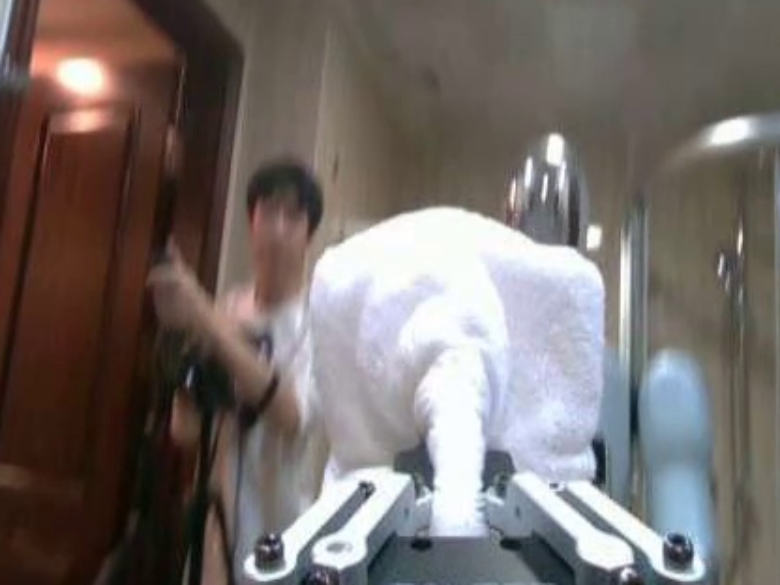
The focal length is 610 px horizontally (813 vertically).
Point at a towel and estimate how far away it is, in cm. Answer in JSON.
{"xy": [464, 315], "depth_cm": 19.1}
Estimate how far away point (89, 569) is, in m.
1.68
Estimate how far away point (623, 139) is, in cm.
265.8
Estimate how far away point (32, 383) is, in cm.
184.2
